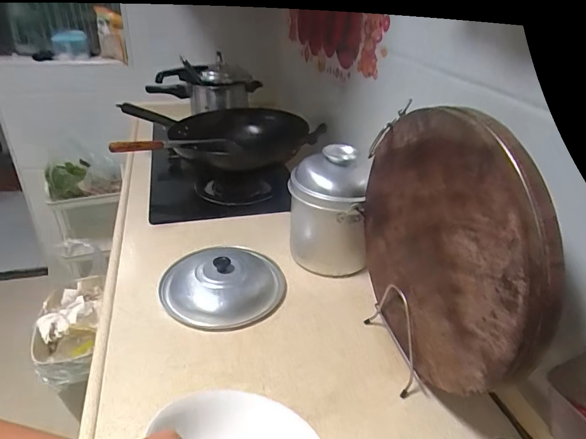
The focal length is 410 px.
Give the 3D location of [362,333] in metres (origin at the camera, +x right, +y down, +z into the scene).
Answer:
(0.124, 0.205, 0.740)

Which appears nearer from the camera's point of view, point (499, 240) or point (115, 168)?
point (499, 240)

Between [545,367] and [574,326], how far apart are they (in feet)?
0.182

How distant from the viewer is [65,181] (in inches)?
70.84

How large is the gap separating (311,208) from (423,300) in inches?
13.11

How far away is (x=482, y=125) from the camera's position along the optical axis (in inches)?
17.64

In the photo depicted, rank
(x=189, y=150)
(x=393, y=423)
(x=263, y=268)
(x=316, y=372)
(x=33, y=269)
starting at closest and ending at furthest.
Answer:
(x=393, y=423) < (x=316, y=372) < (x=263, y=268) < (x=189, y=150) < (x=33, y=269)

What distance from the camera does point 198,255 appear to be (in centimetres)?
87.0

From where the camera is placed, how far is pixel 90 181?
1.921 metres

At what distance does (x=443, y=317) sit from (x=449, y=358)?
0.169 feet

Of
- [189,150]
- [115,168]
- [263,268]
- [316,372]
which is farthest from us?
[115,168]

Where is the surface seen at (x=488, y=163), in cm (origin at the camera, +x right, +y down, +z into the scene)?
(20.1, -5.7, 42.7)

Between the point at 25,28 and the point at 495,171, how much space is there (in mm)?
1809

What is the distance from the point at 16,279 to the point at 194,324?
7.478 feet

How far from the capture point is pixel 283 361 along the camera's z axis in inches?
26.16

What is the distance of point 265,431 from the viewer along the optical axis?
0.495 meters

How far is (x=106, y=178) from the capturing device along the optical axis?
6.065 feet

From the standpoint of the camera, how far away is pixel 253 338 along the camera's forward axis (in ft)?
2.319

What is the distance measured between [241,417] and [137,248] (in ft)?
2.084

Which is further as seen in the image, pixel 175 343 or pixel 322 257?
pixel 322 257

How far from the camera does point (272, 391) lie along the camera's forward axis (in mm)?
613

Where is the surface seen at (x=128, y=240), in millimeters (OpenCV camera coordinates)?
(-411, 53, 1034)
